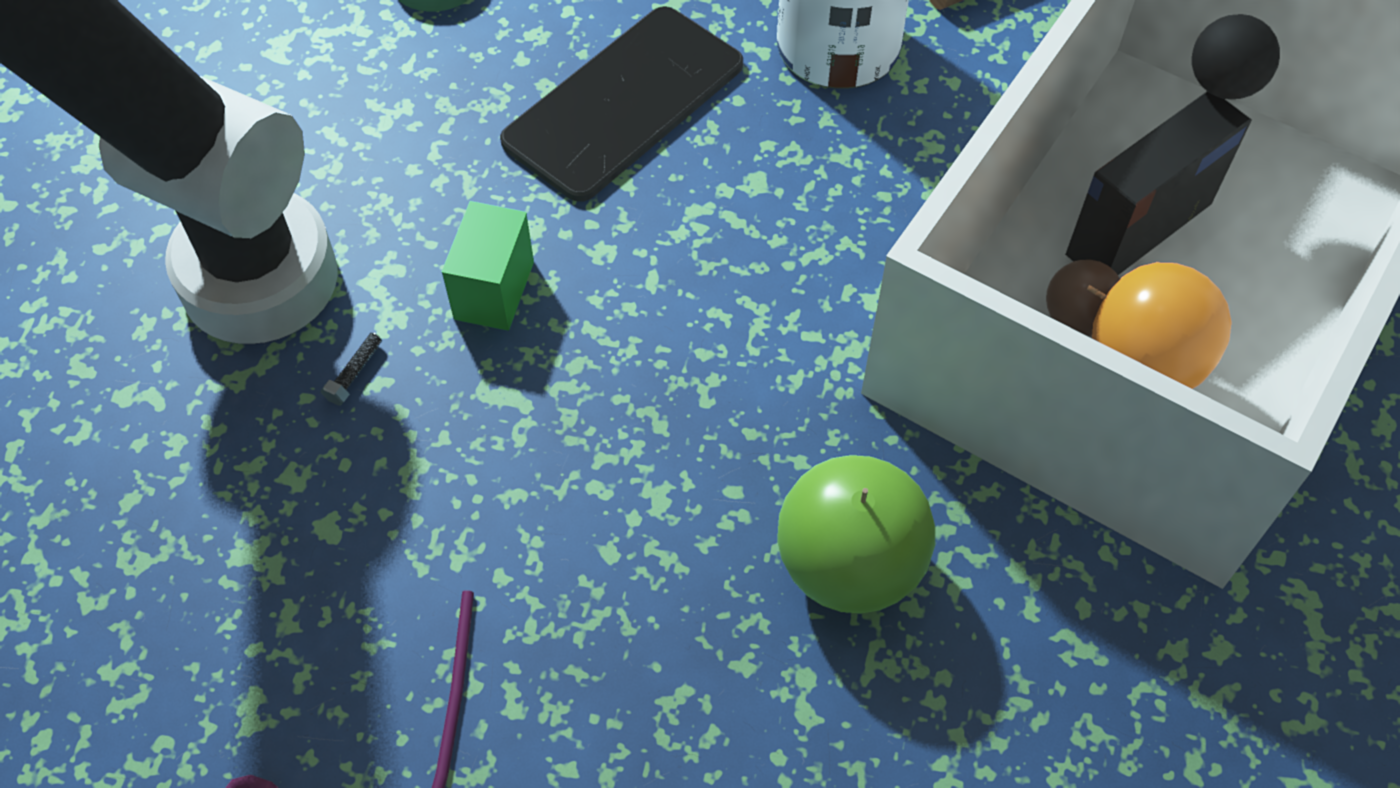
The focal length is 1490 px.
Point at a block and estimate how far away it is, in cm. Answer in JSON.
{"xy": [488, 265], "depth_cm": 76.0}
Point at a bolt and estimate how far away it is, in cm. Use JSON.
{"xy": [351, 370], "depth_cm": 76.7}
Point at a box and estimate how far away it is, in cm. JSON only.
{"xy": [1158, 183], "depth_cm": 74.8}
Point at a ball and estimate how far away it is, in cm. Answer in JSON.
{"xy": [1075, 294], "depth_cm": 75.8}
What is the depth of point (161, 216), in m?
0.829
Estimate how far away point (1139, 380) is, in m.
0.636
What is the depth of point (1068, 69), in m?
0.781
